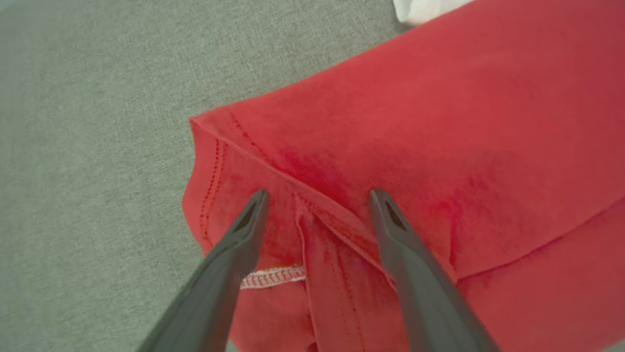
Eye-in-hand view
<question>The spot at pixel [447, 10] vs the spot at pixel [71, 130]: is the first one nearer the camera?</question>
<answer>yes</answer>
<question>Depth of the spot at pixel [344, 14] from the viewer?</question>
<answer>13.7 cm</answer>
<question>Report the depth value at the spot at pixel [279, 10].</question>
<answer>14.4 cm</answer>
